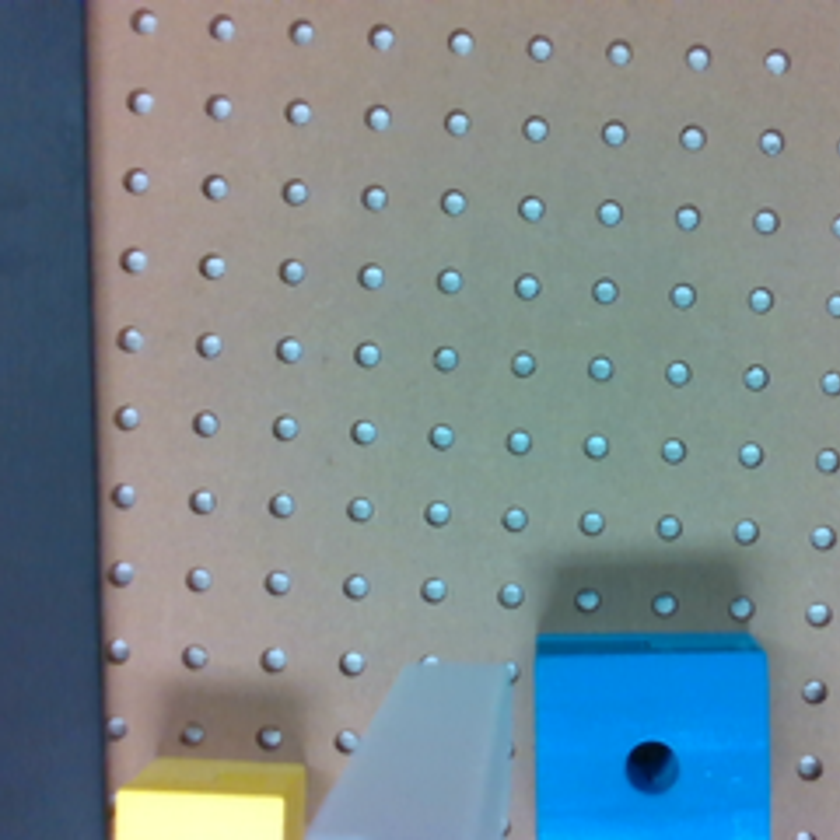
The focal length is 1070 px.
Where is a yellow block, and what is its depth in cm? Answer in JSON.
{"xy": [208, 799], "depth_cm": 32.3}
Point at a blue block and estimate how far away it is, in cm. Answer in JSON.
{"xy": [652, 726], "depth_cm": 32.1}
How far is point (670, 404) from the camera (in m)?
0.349
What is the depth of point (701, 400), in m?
0.349
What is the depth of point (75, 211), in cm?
34.2
